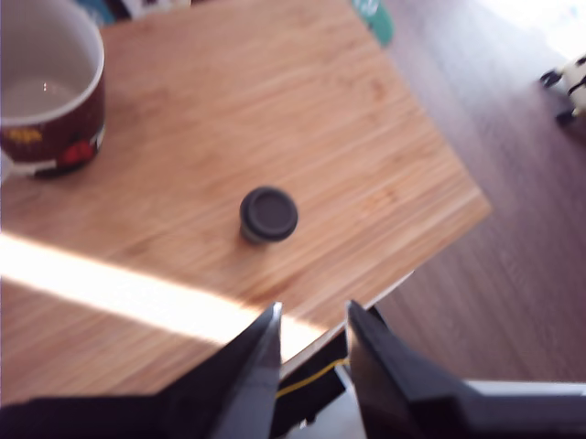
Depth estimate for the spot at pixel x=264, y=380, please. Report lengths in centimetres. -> The depth is 10.3 cm.
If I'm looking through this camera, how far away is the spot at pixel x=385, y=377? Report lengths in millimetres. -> Roughly 86 mm.
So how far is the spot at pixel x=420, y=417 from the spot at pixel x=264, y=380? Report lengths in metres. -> I'd say 0.046 m.
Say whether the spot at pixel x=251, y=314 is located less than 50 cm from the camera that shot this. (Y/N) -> Y
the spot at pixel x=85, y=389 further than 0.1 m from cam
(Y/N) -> Y
